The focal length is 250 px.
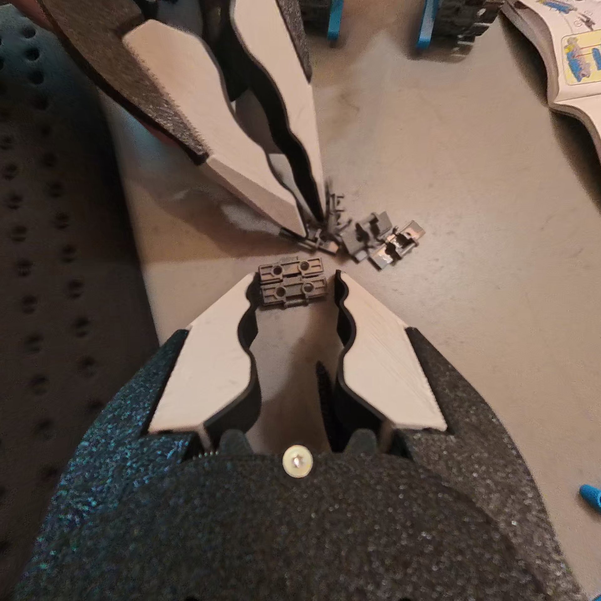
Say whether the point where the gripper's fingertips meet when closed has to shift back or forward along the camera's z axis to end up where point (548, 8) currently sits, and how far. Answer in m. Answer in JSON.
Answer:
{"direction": "forward", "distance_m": 0.025}

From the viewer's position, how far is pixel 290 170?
0.172 m

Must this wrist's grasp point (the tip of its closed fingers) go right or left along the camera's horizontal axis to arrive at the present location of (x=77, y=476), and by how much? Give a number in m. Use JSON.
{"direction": "left", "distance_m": 0.046}

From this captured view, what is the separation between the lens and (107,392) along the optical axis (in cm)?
12.3

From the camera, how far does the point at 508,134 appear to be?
17.6cm

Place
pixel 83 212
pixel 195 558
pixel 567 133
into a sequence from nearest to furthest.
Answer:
pixel 195 558, pixel 83 212, pixel 567 133

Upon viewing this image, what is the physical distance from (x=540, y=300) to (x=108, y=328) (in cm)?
24.4

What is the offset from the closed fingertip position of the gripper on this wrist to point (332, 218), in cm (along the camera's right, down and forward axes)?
(2.1, -3.7, 0.8)

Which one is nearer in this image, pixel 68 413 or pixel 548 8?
pixel 68 413

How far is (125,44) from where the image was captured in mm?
84

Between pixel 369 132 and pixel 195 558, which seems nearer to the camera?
pixel 195 558

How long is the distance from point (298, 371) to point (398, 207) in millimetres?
122

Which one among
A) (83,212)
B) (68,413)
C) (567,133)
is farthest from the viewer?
(567,133)

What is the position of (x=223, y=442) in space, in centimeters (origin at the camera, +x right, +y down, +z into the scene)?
(-1.8, 3.3, 5.8)

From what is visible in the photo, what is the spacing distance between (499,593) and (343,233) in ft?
0.493

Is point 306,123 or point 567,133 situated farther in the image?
point 567,133

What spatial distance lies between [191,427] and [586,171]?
0.268 m

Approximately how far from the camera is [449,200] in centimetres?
16.5

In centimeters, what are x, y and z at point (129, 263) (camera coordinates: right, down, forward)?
(-10.2, -2.2, 15.0)

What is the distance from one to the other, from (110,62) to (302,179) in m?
0.086

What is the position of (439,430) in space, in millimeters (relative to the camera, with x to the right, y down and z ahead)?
(34, 32, 61)

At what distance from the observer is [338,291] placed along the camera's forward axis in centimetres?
12.9

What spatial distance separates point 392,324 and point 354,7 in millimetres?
269

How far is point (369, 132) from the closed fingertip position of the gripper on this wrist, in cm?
11.8

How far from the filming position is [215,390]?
71 millimetres

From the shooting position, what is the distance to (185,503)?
1.80 inches

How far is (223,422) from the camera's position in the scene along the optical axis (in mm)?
65
